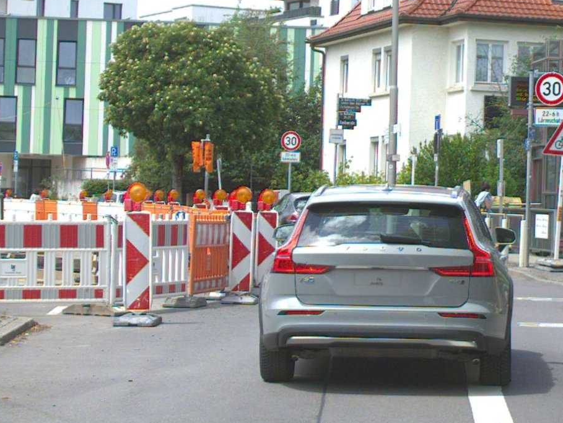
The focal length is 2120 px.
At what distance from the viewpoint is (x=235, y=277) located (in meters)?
27.4

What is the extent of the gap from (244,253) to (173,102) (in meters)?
46.5

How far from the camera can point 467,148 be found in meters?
61.0

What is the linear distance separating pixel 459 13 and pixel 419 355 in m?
58.3

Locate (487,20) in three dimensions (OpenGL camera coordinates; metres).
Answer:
(6.86, 6.31, -70.70)

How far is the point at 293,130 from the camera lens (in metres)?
75.8

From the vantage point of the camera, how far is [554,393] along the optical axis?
15.4m

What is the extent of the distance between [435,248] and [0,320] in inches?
297

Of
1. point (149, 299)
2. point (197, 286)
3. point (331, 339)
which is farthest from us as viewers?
point (197, 286)

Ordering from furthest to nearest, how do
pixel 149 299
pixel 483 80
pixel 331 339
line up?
1. pixel 483 80
2. pixel 149 299
3. pixel 331 339

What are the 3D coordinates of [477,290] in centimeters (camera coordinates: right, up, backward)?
(134, -54, -1452)

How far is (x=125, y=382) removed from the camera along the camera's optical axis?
624 inches

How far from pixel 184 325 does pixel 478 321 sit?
785cm

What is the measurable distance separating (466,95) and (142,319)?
5147 cm

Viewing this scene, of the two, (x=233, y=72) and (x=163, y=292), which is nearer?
(x=163, y=292)

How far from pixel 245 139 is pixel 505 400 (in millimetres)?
58902

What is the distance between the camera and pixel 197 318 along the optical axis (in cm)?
2303

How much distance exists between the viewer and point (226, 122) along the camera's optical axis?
238ft

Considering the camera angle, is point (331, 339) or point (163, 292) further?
point (163, 292)

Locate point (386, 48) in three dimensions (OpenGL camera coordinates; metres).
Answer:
(3.80, 5.85, -76.95)

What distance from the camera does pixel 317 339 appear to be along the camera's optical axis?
47.8 feet

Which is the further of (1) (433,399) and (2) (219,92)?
(2) (219,92)

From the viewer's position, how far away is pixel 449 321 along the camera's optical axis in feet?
47.4
